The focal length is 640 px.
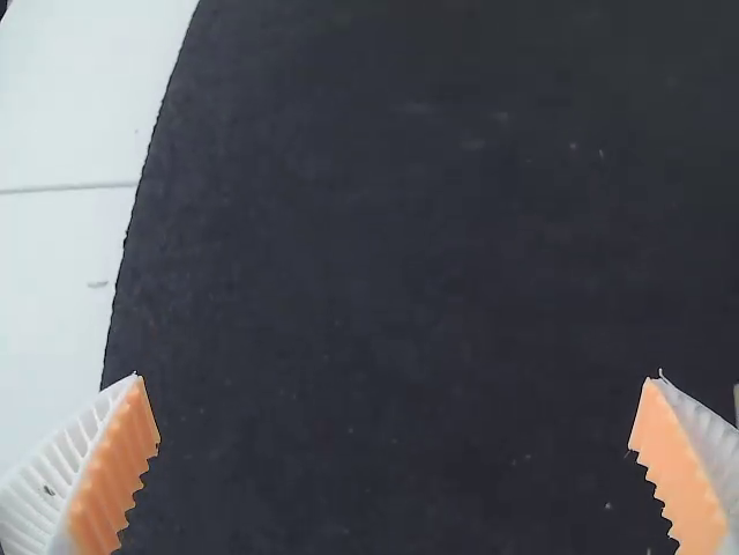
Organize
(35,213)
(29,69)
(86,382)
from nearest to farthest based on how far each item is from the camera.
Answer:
(86,382), (35,213), (29,69)

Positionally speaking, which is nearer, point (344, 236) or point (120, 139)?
point (344, 236)

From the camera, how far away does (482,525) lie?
31.7 centimetres

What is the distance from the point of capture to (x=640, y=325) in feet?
1.18

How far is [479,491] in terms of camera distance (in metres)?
0.32

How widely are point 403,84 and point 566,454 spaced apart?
0.26m

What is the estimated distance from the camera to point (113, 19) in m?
0.47

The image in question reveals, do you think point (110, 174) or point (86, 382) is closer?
point (86, 382)

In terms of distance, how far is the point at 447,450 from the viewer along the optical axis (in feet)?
1.09

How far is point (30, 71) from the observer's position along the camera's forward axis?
45.0 cm

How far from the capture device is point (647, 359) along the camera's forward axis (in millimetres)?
351

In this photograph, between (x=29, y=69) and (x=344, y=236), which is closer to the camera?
(x=344, y=236)

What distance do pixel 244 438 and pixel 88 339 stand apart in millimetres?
127

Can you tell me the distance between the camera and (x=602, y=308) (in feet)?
1.19

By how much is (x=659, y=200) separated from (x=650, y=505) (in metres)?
0.20

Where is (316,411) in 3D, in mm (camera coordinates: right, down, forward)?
(-44, 66, 339)

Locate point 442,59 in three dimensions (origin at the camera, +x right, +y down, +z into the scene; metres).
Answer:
(0.032, -0.163, 0.427)

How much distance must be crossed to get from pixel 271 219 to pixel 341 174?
0.05m

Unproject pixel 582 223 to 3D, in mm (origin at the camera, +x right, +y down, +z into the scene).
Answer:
(115, -41, 381)

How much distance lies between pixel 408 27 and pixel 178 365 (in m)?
0.29

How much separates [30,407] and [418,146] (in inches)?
12.14

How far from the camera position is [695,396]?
342 millimetres

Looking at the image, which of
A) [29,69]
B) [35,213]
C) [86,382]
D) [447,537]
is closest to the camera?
[447,537]
